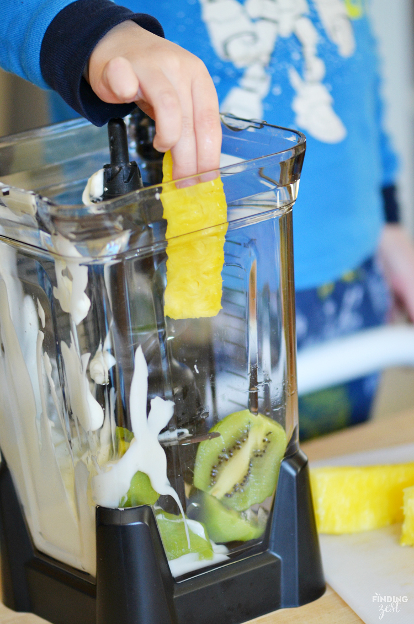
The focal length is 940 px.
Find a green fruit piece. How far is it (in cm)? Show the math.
Pixel: (241, 459)
Endpoints: (216, 498), (267, 418)
Apparent span = √((267 − 216)² + (498 − 418)²) = 95 px
Real span ≈ 5.8 cm
Depth = focal length × real span / apparent span = 940 × 5.8 / 95 = 57.4 cm
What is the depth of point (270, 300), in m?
0.571
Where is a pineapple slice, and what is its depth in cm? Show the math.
Pixel: (194, 245)
Endpoints: (170, 151), (195, 317)
Apparent span = √((195 − 170)² + (317 − 151)²) = 168 px
Real span ≈ 9.4 cm
Depth = focal length × real span / apparent span = 940 × 9.4 / 168 = 52.6 cm
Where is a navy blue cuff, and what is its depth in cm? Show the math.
Pixel: (391, 204)
Endpoints: (389, 186), (393, 222)
Apparent span = √((393 − 389)² + (222 − 186)²) = 36 px
Real span ≈ 4.1 cm
Depth = focal length × real span / apparent span = 940 × 4.1 / 36 = 107.1 cm
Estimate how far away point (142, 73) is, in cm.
51.2
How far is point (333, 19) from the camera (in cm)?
86.4
